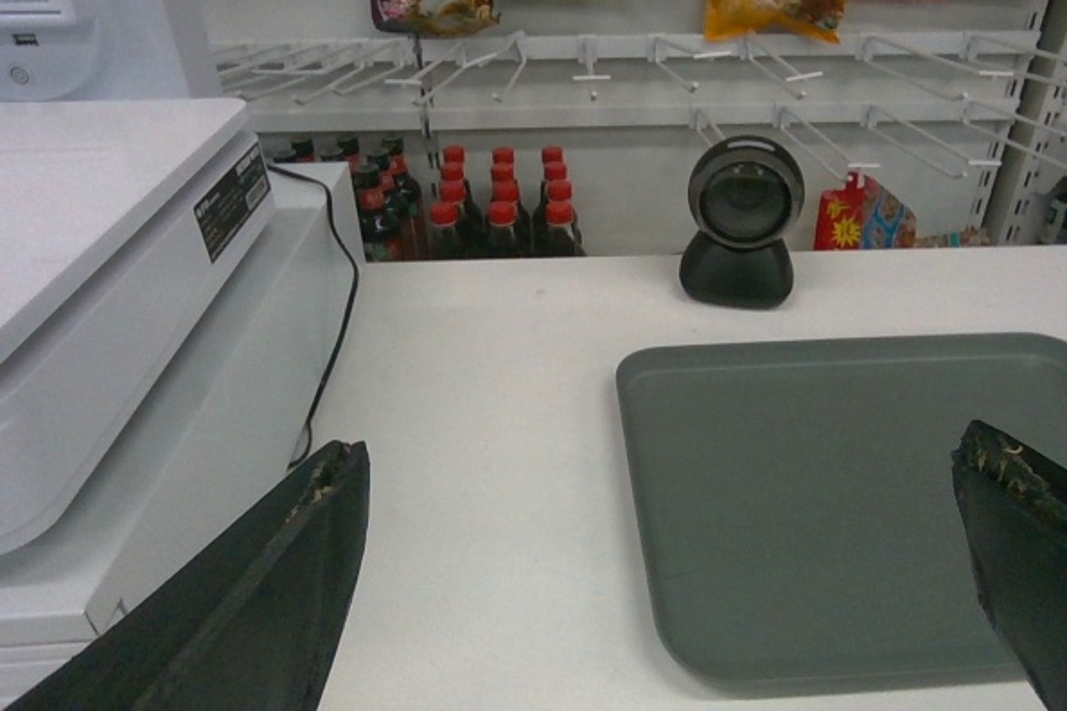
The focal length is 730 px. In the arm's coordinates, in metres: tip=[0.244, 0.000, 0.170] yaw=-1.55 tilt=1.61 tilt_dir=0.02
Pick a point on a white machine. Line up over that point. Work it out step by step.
White machine: pixel (108, 263)
Spot straight below the gripper: below the image
Gap right in the image ≈ -0.197 m
Gap up in the image ≈ 0.185 m
Image right, in the arm's axes = (cos(yaw), sin(yaw)) = (cos(-1.55), sin(-1.55)) = (0.021, -1.000)
Image up, in the arm's axes = (-sin(yaw), cos(yaw)) = (1.000, 0.021)
Move = gap right × image right + gap up × image up = -0.197 × (0.021, -1.000) + 0.185 × (1.000, 0.021) = (0.181, 0.201) m
Target = tip + move = (0.244, 0.000) + (0.181, 0.201) = (0.425, 0.201) m
Length of the move = √(0.181² + 0.201²) = 0.270 m
Lined up to begin with (within 0.02 m)? 0.270 ≥ 0.02, so no
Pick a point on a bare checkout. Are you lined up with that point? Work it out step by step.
Bare checkout: pixel (487, 444)
Spot straight below the gripper: below the image
Gap right in the image ≈ -0.069 m
Gap up in the image ≈ 0.286 m
Image right, in the arm's axes = (cos(yaw), sin(yaw)) = (cos(-1.55), sin(-1.55)) = (0.021, -1.000)
Image up, in the arm's axes = (-sin(yaw), cos(yaw)) = (1.000, 0.021)
Move = gap right × image right + gap up × image up = -0.069 × (0.021, -1.000) + 0.286 × (1.000, 0.021) = (0.285, 0.075) m
Target = tip + move = (0.244, 0.000) + (0.285, 0.075) = (0.529, 0.075) m
Length of the move = √(0.285² + 0.075²) = 0.295 m
Lined up (within 0.02 m)? 0.295 ≥ 0.02, so no
